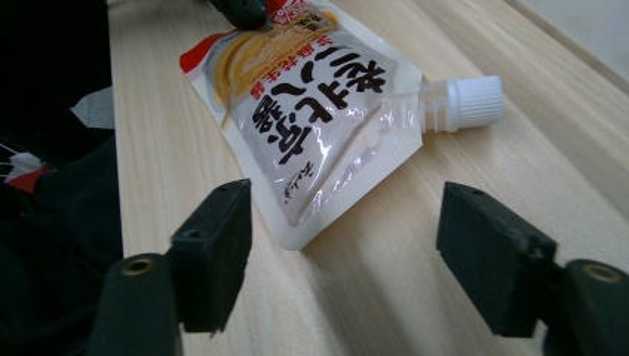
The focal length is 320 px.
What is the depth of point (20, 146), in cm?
35.8
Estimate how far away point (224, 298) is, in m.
0.07
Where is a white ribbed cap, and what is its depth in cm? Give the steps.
Position in the image: (475, 94)
Endpoints: (471, 79), (476, 125)
Size in pixels = sqrt((476 - 471)^2 + (125 - 79)^2) = 46 px
Physical size: about 1.8 cm
Distance = focal length * physical size / size in pixels = 320 * 1.8 / 46 = 12.5 cm
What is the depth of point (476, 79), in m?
0.12
